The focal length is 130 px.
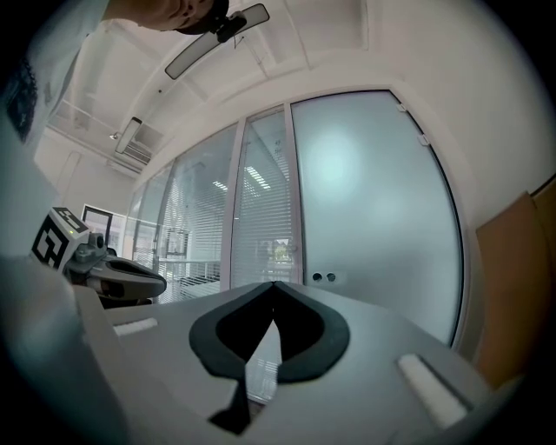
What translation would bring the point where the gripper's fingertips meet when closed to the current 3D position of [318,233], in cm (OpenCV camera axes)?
(20.6, 1.5, 51.0)

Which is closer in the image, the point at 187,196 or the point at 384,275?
the point at 384,275

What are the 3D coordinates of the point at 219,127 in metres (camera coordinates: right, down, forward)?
(-0.593, -0.946, 1.125)

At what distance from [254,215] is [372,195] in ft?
2.070

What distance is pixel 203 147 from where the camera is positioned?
1.162m

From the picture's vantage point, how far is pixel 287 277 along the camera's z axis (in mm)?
603

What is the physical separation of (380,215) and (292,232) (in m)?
0.431

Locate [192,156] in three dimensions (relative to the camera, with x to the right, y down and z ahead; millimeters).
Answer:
(-927, -694, 1214)

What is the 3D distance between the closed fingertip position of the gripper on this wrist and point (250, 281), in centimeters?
63.9

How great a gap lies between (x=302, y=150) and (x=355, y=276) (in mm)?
743

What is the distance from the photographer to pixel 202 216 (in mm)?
906

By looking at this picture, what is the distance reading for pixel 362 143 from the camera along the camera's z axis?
2.023 ft

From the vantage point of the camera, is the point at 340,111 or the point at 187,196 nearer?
the point at 340,111

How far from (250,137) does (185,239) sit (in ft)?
3.161

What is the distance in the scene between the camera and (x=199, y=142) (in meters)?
1.217

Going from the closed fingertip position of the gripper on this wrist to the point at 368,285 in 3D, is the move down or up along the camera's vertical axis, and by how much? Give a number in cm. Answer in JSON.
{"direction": "down", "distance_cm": 24.1}

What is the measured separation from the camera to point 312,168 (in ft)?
2.292

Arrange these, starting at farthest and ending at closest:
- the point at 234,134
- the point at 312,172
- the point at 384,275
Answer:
the point at 234,134 → the point at 312,172 → the point at 384,275

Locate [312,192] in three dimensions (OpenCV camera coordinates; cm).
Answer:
(18.5, -14.1, 67.0)

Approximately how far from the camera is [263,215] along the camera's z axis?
2.369 ft

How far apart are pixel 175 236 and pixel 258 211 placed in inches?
34.81

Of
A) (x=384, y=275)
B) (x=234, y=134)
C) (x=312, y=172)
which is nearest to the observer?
(x=384, y=275)

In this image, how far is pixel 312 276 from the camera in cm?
57.9

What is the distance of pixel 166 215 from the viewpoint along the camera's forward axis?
115.5cm

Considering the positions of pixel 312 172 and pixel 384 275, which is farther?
pixel 312 172

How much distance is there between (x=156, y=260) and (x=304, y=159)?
1.700m

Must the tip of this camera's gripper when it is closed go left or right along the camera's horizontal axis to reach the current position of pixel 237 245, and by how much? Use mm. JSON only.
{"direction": "left", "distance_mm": 224}
